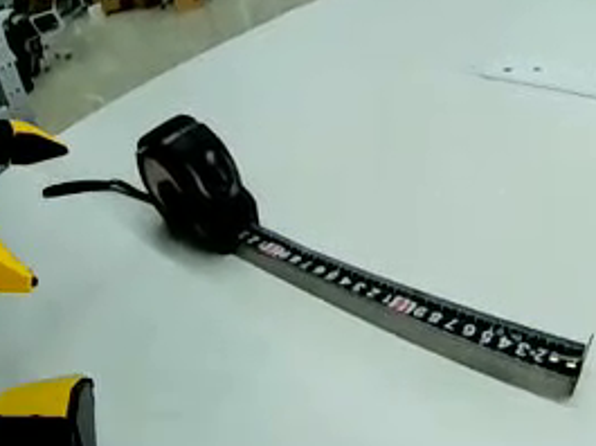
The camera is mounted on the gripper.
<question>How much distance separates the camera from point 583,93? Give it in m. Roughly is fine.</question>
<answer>approx. 0.39m</answer>
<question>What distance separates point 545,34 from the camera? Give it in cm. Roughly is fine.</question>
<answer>approx. 52cm</answer>
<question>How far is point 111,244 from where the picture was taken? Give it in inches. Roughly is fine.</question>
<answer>approx. 15in</answer>
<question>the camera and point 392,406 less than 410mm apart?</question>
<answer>yes</answer>
